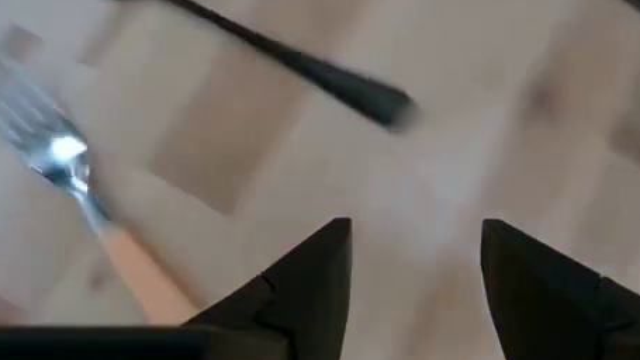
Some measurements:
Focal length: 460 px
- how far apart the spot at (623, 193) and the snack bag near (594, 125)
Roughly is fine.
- I can't see the snack bag here.
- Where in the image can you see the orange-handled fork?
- (94, 207)
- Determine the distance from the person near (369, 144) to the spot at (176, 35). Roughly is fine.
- I can't spot any person.
